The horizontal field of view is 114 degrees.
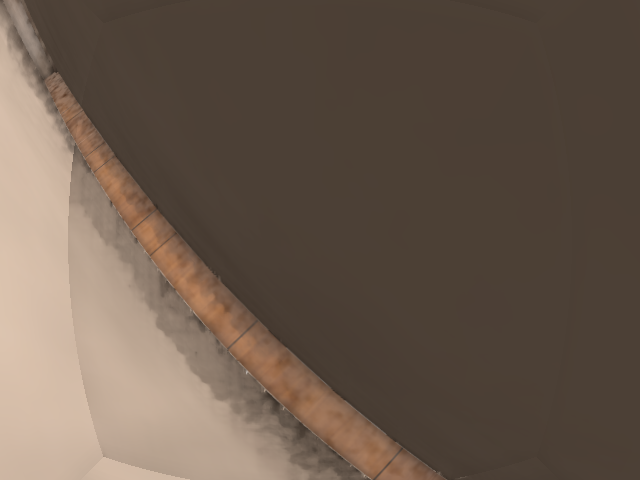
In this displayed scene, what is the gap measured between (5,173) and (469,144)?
268 millimetres

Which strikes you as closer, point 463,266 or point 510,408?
point 463,266

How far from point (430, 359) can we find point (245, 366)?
0.73 meters

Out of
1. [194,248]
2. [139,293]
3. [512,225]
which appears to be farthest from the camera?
[194,248]

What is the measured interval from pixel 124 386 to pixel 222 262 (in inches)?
15.26

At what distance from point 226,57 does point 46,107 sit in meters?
1.09

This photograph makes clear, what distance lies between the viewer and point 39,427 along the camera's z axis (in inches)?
2.14

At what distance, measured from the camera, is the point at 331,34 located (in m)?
0.06

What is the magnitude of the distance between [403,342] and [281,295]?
0.578ft

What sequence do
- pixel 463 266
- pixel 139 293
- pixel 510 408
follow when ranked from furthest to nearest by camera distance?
pixel 139 293, pixel 510 408, pixel 463 266

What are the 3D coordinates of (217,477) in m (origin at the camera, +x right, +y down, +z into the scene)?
(-0.053, 0.122, 0.127)

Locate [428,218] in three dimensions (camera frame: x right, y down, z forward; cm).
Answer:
(2.9, -0.6, 8.1)

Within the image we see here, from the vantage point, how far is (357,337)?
0.709ft

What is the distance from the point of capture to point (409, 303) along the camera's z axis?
12.3 centimetres

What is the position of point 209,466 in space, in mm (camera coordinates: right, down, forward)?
(-58, 119, 132)

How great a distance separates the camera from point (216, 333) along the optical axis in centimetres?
81.3

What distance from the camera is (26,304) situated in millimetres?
93

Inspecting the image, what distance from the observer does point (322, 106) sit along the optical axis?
80 mm

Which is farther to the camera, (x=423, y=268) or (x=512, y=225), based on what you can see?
(x=423, y=268)

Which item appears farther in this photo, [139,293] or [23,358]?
[139,293]

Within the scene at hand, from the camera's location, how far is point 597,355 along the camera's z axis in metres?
0.06

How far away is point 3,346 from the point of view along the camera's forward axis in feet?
0.20
